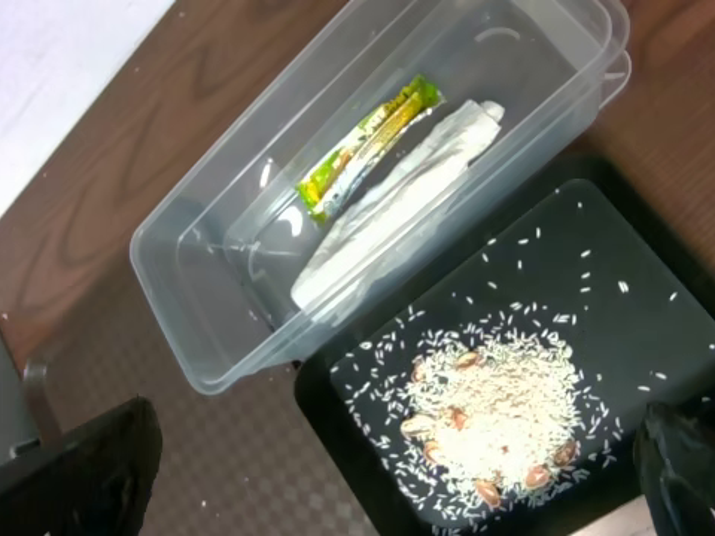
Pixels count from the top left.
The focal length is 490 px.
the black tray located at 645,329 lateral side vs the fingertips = right
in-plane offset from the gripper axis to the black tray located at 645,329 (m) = 0.161 right and 0.094 down
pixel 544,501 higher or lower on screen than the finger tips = lower
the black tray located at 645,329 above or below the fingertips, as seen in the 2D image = above
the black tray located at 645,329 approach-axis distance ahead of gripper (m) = 0.193
